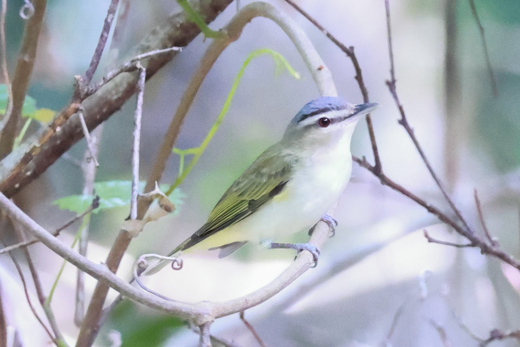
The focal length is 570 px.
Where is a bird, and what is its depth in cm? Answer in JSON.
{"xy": [284, 183], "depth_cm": 26.2}
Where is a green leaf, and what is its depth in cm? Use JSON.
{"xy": [111, 196], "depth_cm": 27.9}
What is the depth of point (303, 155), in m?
0.263
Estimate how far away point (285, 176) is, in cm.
26.3
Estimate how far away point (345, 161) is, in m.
0.257
